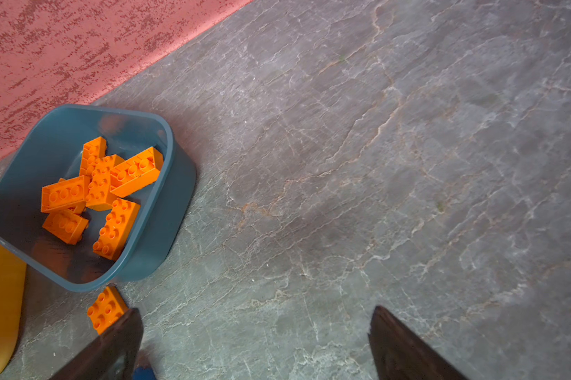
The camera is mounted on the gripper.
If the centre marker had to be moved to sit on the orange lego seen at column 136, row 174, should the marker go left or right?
left
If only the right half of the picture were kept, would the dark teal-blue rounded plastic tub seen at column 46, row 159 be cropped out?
yes
